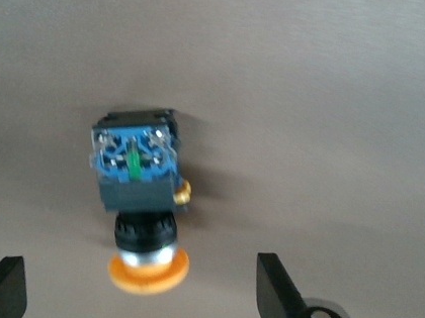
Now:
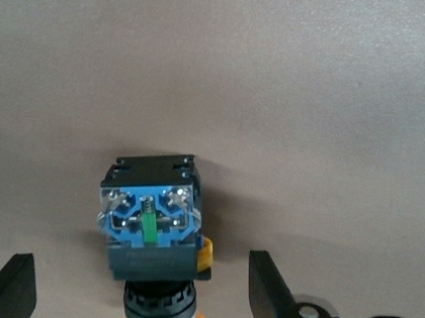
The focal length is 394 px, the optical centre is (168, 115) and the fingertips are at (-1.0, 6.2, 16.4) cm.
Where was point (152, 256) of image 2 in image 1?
[136, 190]
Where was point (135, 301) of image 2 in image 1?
[123, 230]
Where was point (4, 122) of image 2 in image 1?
[13, 84]
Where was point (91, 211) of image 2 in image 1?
[87, 160]
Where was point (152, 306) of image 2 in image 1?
[137, 234]
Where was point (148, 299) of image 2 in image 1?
[134, 228]
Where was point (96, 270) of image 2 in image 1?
[92, 213]
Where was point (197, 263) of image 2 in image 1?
[175, 197]
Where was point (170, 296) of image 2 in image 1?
[152, 225]
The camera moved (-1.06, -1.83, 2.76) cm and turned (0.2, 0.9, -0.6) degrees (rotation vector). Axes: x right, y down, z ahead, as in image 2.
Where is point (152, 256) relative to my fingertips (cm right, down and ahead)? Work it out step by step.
Same point in image 1: (136, 190)
Lens distortion: small
Without the rotation = (136, 190) rotated by (-0.2, -0.9, 0.6) degrees = (129, 191)
Disparity in y = 191 − 256 = -65 px
Pixels from centre = 191 − 115 = 76 px
Depth = (focal length × move down − pixels from centre × move ahead) / disparity = (394 × (-1.83) − 76 × 2.76) / (-65) = (-721.02 − 209.76) / (-65) = -930.78 / (-65) = 14.3 cm
Right of the camera = (x − centre x) × depth / focal length = (152 − 168) × 14.3 / 394 = -0.6 cm
Down from the camera = (y − centre y) × depth / focal length = (256 − 115) × 14.3 / 394 = 5.1 cm
From the fingertips = (right, down, depth) − fingertips = (-0.6, 5.1, 14.3) − (-1.0, 6.2, 16.4) = (0.4, -1.1, -2.1) cm
Would closing now pinch that exact spot? maybe
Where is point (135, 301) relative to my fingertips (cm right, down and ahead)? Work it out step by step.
Same point in image 1: (123, 230)
Lens distortion: small
Without the rotation = (123, 230) rotated by (-0.2, -0.9, 0.6) degrees = (115, 231)
Disparity in y = 231 − 301 = -70 px
Pixels from centre = 231 − 115 = 116 px
Depth = (focal length × move down − pixels from centre × move ahead) / disparity = (394 × (-1.83) − 116 × 2.76) / (-70) = (-721.02 − 320.16) / (-70) = -1041.18 / (-70) = 14.9 cm
Right of the camera = (x − centre x) × depth / focal length = (135 − 168) × 14.9 / 394 = -1.2 cm
Down from the camera = (y − centre y) × depth / focal length = (301 − 115) × 14.9 / 394 = 7.0 cm
From the fingertips = (right, down, depth) − fingertips = (-1.2, 7.0, 14.9) − (-1.0, 6.2, 16.4) = (-0.2, 0.8, -1.5) cm
Would closing now pinch that exact spot? yes
